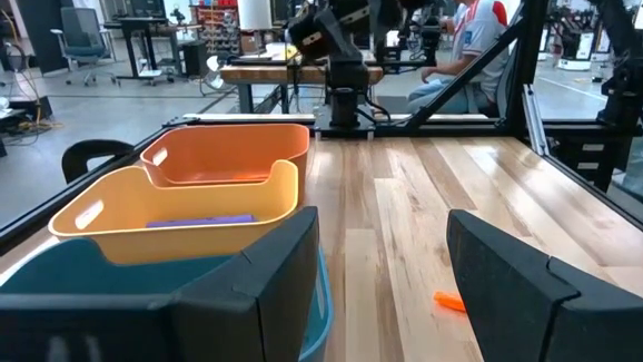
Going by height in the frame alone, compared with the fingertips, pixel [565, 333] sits lower.
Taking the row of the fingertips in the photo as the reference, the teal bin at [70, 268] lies below it.
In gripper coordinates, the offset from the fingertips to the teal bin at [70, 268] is 0.236 m to the left, 0.116 m down and 0.136 m forward.
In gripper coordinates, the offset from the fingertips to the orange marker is 0.071 m to the right, 0.174 m down and 0.171 m forward.
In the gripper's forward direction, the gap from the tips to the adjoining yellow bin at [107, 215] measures 0.222 m.
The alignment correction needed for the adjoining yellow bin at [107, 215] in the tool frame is 0.264 m to the left and 0.115 m down.
